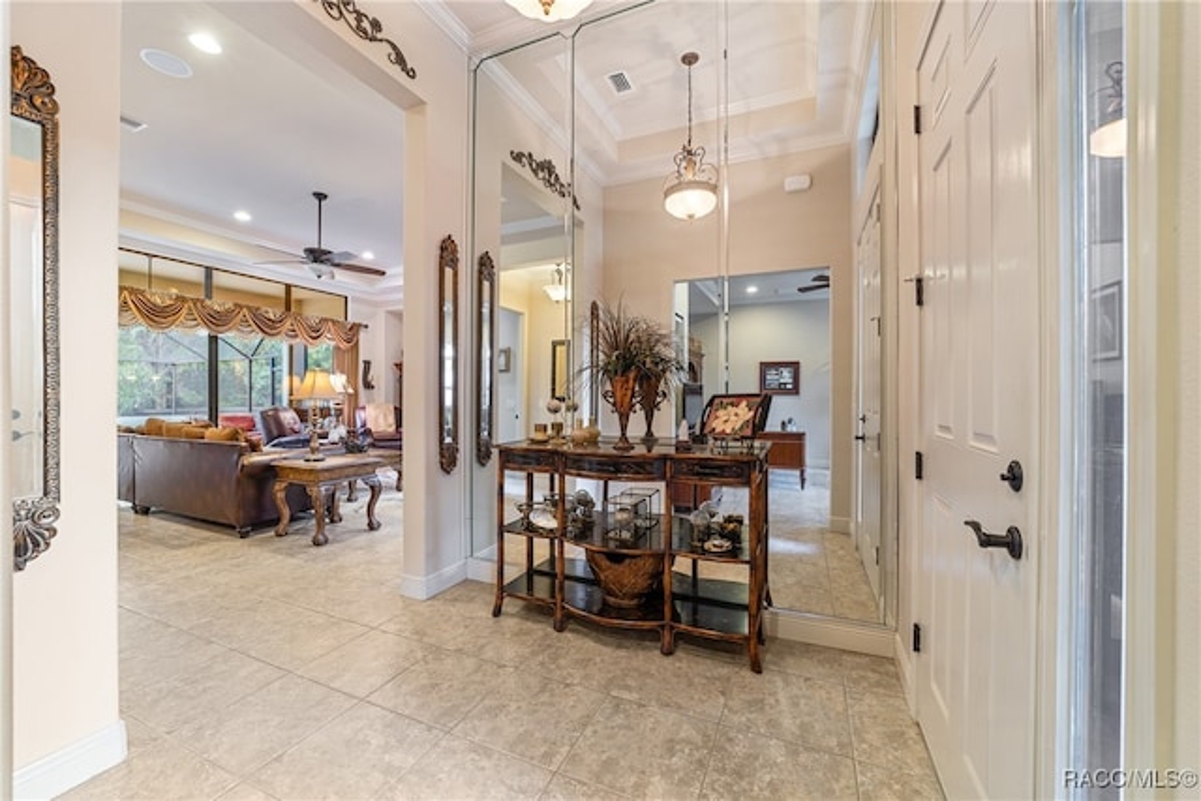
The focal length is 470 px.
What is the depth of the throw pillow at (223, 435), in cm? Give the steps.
Edges: (204, 433), (243, 435)
True span ~ 36.1 cm
Span in the image = sqrt((243 - 204)**2 + (435 - 433)**2) = 39 px
Depth = focal length * true span / span in the image = 470 * 36.1 / 39 = 435.1 cm
